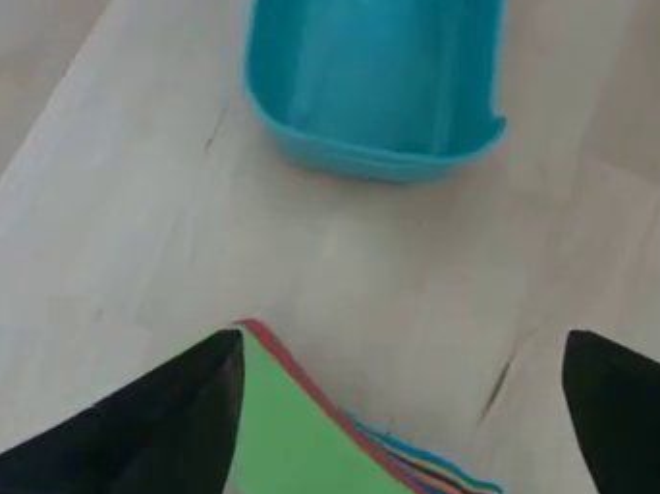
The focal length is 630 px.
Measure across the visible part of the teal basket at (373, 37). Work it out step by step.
Physical span ≈ 10.7 cm
Edges: (253, 21), (499, 40)
Span in pixels = sqrt((499 - 253)^2 + (40 - 21)^2) = 247 px
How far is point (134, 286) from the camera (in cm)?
27.1
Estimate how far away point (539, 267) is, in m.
0.291
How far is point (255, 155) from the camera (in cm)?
28.9
